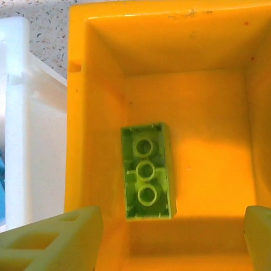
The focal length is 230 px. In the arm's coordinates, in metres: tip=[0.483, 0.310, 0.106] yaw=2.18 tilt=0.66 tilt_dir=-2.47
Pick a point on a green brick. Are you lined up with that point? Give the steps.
Green brick: pixel (147, 171)
Spot straight below the gripper: (176, 201)
Offset right in the picture: about -0.020 m
Offset up in the picture: about 0.021 m
Picture right, in the arm's axes = (cos(yaw), sin(yaw)) = (cos(2.18), sin(2.18)) = (-0.572, 0.820)
Picture up, in the arm's axes = (-sin(yaw), cos(yaw)) = (-0.820, -0.572)
Move = offset right * picture right + offset up * picture up = -0.020 * (-0.572, 0.820) + 0.021 * (-0.820, -0.572) = (-0.006, -0.028) m
Target = tip + move = (0.483, 0.310) + (-0.006, -0.028) = (0.477, 0.282) m
Distance to move = sqrt((-0.006)^2 + (-0.028)^2) = 0.029 m
Lined up (within 0.02 m)? 0.029 >= 0.02, so no
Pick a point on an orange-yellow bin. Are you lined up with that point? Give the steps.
Orange-yellow bin: pixel (185, 9)
Spot straight below the gripper: (176, 201)
Offset right in the picture: about 0.008 m
Offset up in the picture: about 0.099 m
Picture right, in the arm's axes = (cos(yaw), sin(yaw)) = (cos(2.18), sin(2.18)) = (-0.572, 0.820)
Picture up, in the arm's axes = (-sin(yaw), cos(yaw)) = (-0.820, -0.572)
Move = offset right * picture right + offset up * picture up = 0.008 * (-0.572, 0.820) + 0.099 * (-0.820, -0.572) = (-0.086, -0.050) m
Target = tip + move = (0.483, 0.310) + (-0.086, -0.050) = (0.397, 0.260) m
Distance to move = sqrt((-0.086)^2 + (-0.050)^2) = 0.099 m
Lined up (within 0.02 m)? 0.099 >= 0.02, so no
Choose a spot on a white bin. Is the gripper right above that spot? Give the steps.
White bin: pixel (15, 59)
Spot straight below the gripper: (176, 201)
Offset right in the picture: about -0.079 m
Offset up in the picture: about 0.075 m
Picture right, in the arm's axes = (cos(yaw), sin(yaw)) = (cos(2.18), sin(2.18)) = (-0.572, 0.820)
Picture up, in the arm's axes = (-sin(yaw), cos(yaw)) = (-0.820, -0.572)
Move = offset right * picture right + offset up * picture up = -0.079 * (-0.572, 0.820) + 0.075 * (-0.820, -0.572) = (-0.016, -0.108) m
Target = tip + move = (0.483, 0.310) + (-0.016, -0.108) = (0.467, 0.202) m
Distance to move = sqrt((-0.016)^2 + (-0.108)^2) = 0.109 m
Lined up (within 0.02 m)? 0.109 >= 0.02, so no
